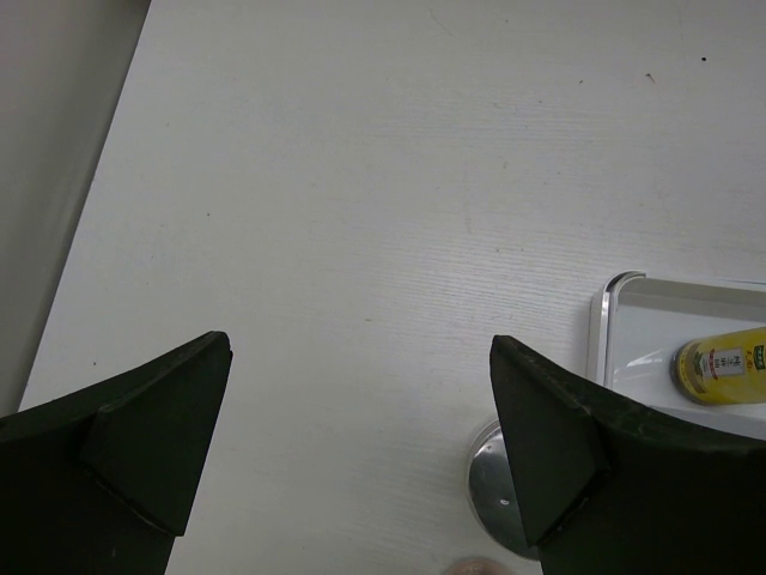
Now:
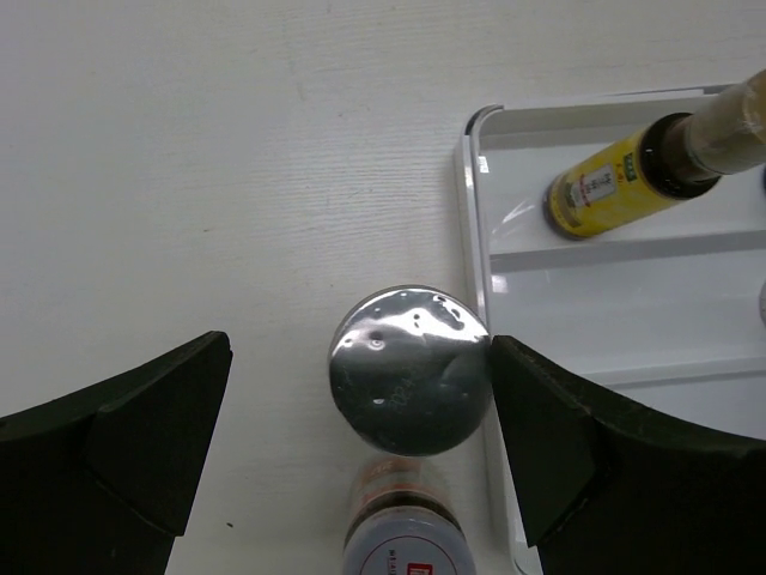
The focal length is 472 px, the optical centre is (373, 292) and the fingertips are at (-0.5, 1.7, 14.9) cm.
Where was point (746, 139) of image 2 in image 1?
out of view
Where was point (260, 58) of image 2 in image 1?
[441, 194]
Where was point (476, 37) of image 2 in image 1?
[629, 207]
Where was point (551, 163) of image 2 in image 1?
[684, 327]
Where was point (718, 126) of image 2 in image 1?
out of view
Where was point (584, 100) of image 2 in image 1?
[725, 282]
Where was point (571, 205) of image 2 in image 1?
[698, 373]
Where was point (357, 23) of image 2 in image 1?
[526, 180]
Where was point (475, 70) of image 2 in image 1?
[624, 234]
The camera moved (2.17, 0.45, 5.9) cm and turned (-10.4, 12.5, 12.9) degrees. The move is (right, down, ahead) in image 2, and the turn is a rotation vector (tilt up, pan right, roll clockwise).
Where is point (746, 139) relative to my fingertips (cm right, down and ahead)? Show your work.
Same point in image 1: out of view, so can't triangulate
Estimated depth ~ 15.1 cm
Right of the camera ~ 12.1 cm
Down from the camera ~ -4.9 cm
From the fingertips = (right, down, depth) - fingertips = (12.1, -4.9, 15.1) - (-0.5, 1.7, 14.9) = (12.6, -6.6, 0.2) cm
Between the fingers? no
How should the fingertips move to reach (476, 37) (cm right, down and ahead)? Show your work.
Same point in image 1: (629, 207)
Lens distortion: small
With the camera's turn undone = (629, 207) rotated by (10.4, -12.5, -12.9) degrees = (486, 83)
Disparity in y = 83 - 37 = 46 px
Pixels from centre = 83 - 292 = -209 px
Depth = (focal length * move down - pixels from centre * move ahead) / disparity = (472 * 0.45 - (-209) * 5.9) / 46 = (212.4 - (-1233.1)) / 46 = 1445.5 / 46 = 31.4 cm
Right of the camera ~ 6.9 cm
Down from the camera ~ -17.2 cm
From the fingertips = (right, down, depth) - fingertips = (6.9, -17.2, 31.4) - (-0.5, 1.7, 14.9) = (7.4, -18.9, 16.5) cm
Between the fingers? no
